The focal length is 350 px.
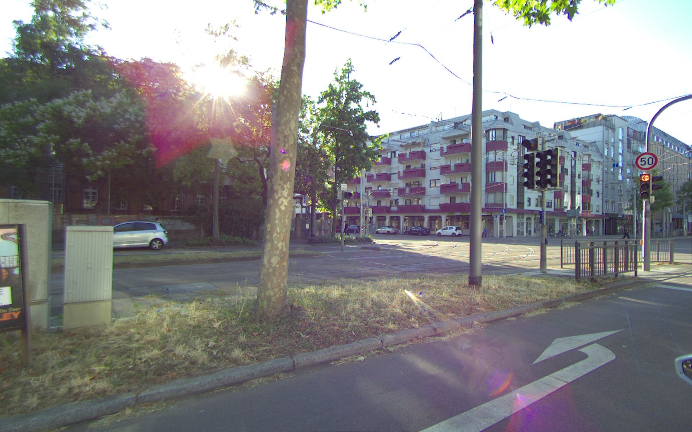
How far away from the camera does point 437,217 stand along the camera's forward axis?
198 ft

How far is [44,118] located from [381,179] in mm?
50741

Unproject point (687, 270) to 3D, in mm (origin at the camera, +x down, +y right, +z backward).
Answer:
(1597, 10839, -11343)

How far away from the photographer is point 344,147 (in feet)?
91.6

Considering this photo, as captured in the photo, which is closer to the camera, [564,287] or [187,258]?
[564,287]

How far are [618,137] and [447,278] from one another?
91004mm

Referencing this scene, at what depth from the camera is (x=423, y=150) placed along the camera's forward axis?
189 feet

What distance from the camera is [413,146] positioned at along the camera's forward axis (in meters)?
59.3

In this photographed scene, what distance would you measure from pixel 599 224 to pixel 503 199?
117 feet

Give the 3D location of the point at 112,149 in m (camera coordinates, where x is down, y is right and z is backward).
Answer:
(-3.98, -14.06, -21.18)

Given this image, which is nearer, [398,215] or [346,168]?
[346,168]

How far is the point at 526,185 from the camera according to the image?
35.9 feet

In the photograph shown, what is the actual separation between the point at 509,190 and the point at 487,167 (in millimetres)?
5301

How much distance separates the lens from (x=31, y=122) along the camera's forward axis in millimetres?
21197

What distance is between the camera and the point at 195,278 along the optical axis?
9.28 meters

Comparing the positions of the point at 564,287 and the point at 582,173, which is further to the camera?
the point at 582,173

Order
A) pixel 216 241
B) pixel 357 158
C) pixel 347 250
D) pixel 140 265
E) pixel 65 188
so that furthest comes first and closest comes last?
1. pixel 65 188
2. pixel 357 158
3. pixel 216 241
4. pixel 347 250
5. pixel 140 265

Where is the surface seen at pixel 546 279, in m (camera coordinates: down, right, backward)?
(1.37, 4.65, -8.33)

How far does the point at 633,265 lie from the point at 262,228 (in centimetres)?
1357

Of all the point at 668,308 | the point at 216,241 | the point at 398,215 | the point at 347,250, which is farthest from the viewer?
the point at 398,215

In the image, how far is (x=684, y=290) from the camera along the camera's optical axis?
792 cm

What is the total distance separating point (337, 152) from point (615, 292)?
2223 centimetres

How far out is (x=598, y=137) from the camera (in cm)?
7063
